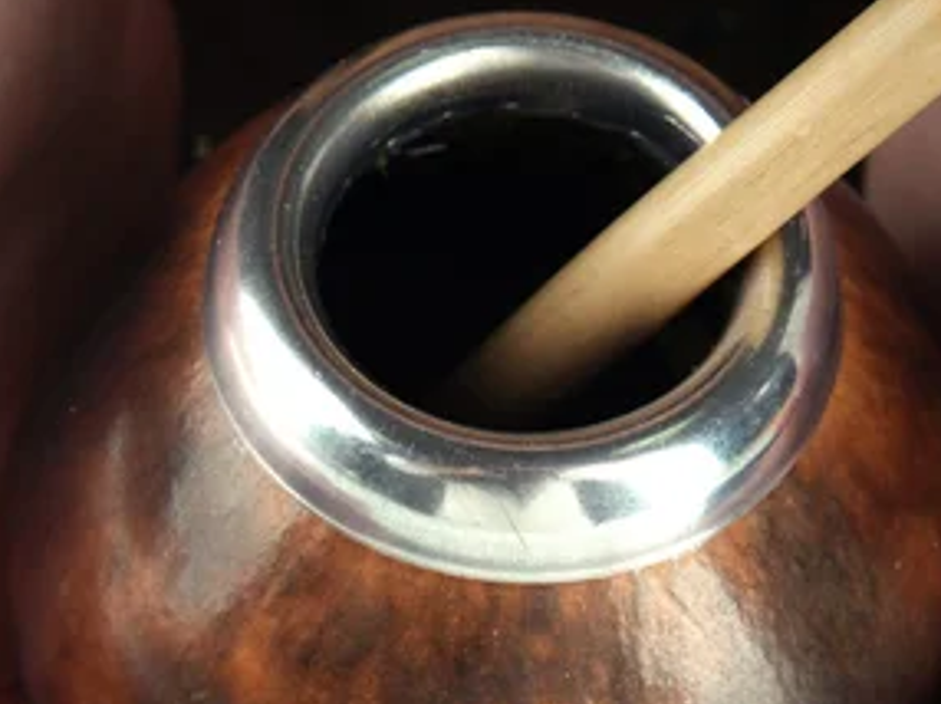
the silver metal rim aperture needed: 5.6 cm
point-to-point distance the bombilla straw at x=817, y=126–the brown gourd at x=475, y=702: 6.1 cm
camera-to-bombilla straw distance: 33.2 cm
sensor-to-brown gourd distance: 34.0 cm
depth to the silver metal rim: 33.1 cm
